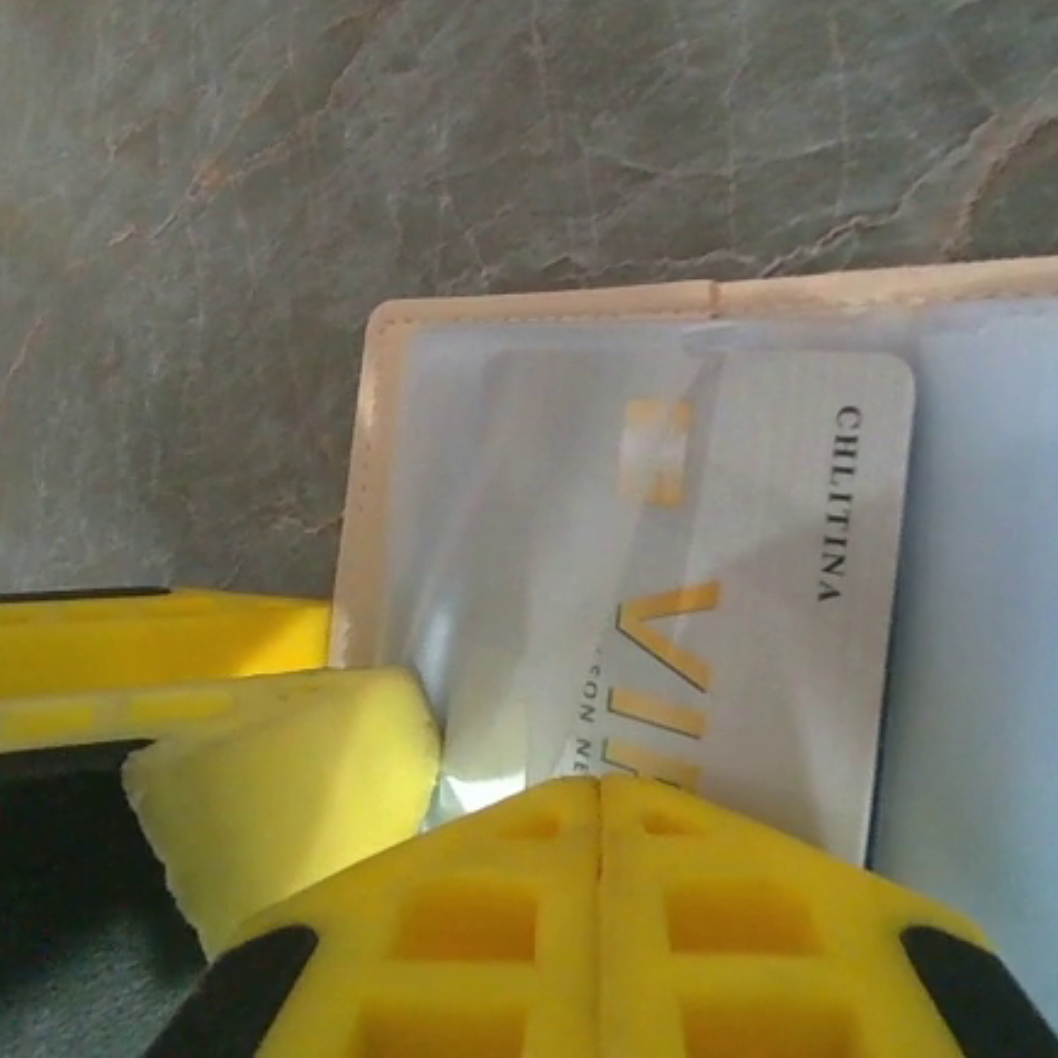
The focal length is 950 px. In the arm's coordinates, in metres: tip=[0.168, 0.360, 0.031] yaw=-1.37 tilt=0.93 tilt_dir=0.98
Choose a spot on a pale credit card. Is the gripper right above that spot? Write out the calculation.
Pale credit card: pixel (789, 594)
Spot straight below the gripper: (708, 800)
Gap right in the picture ≈ 0.017 m
Gap up in the picture ≈ 0.022 m
Picture right, in the arm's axes = (cos(yaw), sin(yaw)) = (cos(-1.37), sin(-1.37)) = (0.199, -0.980)
Picture up, in the arm's axes = (-sin(yaw), cos(yaw)) = (0.980, 0.199)
Move = gap right × picture right + gap up × picture up = 0.017 × (0.199, -0.980) + 0.022 × (0.980, 0.199) = (0.025, -0.012) m
New position = tip + move = (0.168, 0.360) + (0.025, -0.012) = (0.193, 0.348) m
Length of the move = √(0.025² + (-0.012)²) = 0.028 m
Lined up (within 0.02 m)? 0.028 ≥ 0.02, so no
